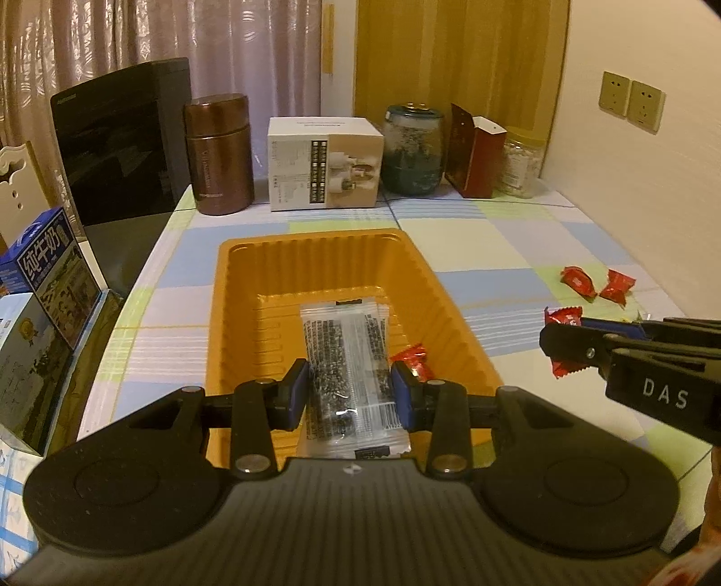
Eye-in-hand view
[request] the brown canister at pixel (221, 153) further than 70 cm from cam
(yes/no)
[reply] No
[request] Need depth of the surface at (522, 251) from the camera.
[reply] 48.1 cm
[request] Depth to the surface at (357, 403), please.
[reply] 13.6 cm
[request] In this image, which is closer: the surface at (510, 81) or the orange tray at pixel (315, 252)?
[reply] The orange tray at pixel (315, 252)
